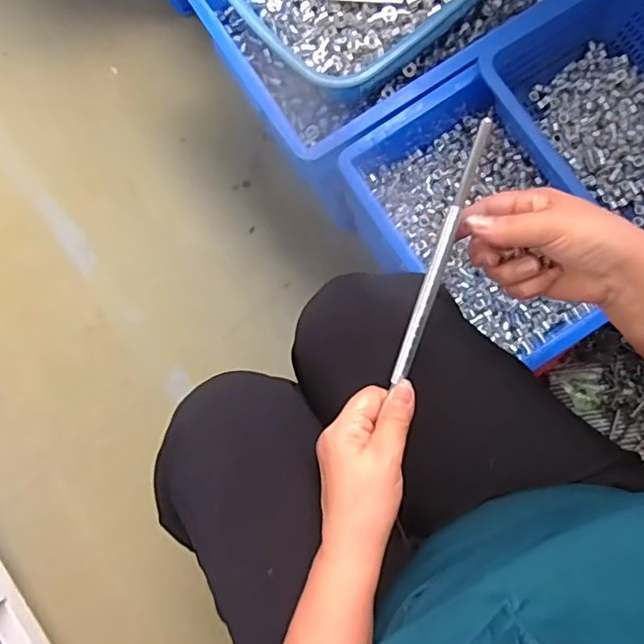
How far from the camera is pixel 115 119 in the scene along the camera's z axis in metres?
0.997

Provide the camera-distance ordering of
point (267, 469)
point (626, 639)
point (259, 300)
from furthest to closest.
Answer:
point (259, 300) → point (267, 469) → point (626, 639)

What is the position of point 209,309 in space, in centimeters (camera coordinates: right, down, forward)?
(-17.4, -2.3, 92.8)

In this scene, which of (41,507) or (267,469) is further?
(41,507)

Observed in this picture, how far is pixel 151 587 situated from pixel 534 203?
86.3cm

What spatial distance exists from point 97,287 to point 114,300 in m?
0.038

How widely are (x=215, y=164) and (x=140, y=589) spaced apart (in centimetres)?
69.2

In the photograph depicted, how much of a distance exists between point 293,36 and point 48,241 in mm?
558

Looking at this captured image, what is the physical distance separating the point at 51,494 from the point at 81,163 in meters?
0.544

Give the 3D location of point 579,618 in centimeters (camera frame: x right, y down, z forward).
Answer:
(10.3, 11.7, 21.8)

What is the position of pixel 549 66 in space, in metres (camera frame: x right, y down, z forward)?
(0.271, -0.305, 0.631)

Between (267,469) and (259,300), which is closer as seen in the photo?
(267,469)

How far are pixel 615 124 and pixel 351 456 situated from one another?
50.1cm

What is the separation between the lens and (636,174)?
2.013 ft

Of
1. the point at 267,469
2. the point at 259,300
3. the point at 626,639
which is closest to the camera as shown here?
the point at 626,639

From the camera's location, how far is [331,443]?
411mm

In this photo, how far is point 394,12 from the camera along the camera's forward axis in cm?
63.6

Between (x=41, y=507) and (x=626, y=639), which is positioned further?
(x=41, y=507)

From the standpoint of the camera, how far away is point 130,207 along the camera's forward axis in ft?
3.165

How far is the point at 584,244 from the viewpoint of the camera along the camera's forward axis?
0.353 meters

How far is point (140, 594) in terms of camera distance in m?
0.950

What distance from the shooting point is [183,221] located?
95.5 centimetres

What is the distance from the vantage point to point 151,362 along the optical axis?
35.74 inches
